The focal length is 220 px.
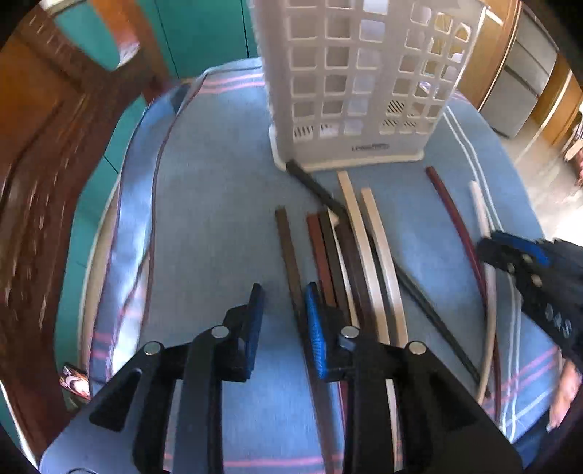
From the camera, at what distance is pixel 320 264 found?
13.3 cm

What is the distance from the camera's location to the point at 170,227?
0.150 meters

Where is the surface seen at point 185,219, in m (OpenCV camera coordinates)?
(-0.071, -0.012, 0.153)

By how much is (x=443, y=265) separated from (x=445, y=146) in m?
0.126

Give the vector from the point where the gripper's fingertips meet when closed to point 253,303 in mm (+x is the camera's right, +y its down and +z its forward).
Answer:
(-13, -2, -29)

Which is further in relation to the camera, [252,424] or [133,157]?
[133,157]

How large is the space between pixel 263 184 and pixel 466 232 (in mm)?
165

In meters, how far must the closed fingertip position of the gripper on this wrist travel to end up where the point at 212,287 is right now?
0.044

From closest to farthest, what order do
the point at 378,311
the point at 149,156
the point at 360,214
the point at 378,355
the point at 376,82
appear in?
the point at 378,355 < the point at 376,82 < the point at 378,311 < the point at 360,214 < the point at 149,156

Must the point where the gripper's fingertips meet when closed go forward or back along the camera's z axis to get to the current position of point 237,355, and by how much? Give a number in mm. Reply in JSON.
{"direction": "back", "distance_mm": 60}

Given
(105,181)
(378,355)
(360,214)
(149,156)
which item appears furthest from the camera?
(105,181)

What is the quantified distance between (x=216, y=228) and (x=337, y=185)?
91 millimetres

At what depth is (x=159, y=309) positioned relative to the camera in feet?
0.419

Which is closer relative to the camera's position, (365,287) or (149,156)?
(365,287)

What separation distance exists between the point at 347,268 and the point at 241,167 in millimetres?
110

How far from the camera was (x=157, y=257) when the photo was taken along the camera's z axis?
14.1 centimetres

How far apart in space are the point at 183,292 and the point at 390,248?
0.464 feet

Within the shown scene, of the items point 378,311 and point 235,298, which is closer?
point 378,311

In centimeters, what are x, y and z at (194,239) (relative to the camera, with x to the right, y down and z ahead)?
(-6.1, 0.3, 14.8)

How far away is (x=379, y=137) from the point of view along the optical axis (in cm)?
13.2

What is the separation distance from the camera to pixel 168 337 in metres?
0.121

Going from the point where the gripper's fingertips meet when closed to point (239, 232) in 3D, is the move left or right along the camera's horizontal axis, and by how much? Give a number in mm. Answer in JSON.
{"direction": "left", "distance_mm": 28}

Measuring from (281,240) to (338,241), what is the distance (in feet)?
0.119

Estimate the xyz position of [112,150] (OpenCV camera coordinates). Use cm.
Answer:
(-67.2, -33.4, 65.2)

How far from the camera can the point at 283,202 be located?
0.511 ft

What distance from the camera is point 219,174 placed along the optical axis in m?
0.168

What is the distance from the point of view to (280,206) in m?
0.155
